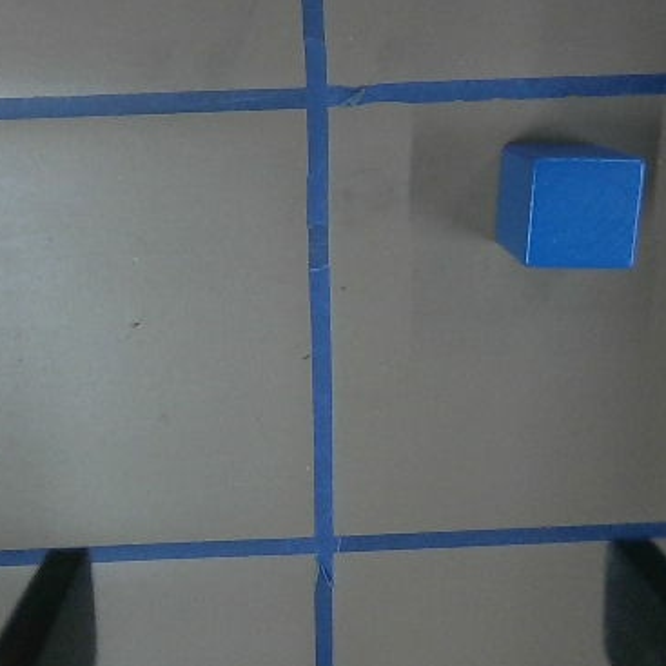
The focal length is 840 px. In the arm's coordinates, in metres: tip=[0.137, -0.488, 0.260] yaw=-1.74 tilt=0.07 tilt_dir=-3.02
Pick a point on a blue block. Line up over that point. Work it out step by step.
Blue block: pixel (570, 195)
Where the gripper would land: (295, 279)
Gap right in the image ≈ 0.117 m
Gap up in the image ≈ 0.045 m
Image right, in the arm's axes = (cos(yaw), sin(yaw)) = (cos(-1.74), sin(-1.74)) = (-0.168, -0.986)
Image up, in the arm's axes = (-sin(yaw), cos(yaw)) = (0.986, -0.168)
Move = gap right · image right + gap up · image up = 0.117 · (-0.168, -0.986) + 0.045 · (0.986, -0.168) = (0.025, -0.123) m
Target = tip + move = (0.137, -0.488) + (0.025, -0.123) = (0.162, -0.611) m
Length of the move = √(0.025² + (-0.123)²) = 0.126 m
Lined up already (within 0.02 m)? 0.126 ≥ 0.02, so no
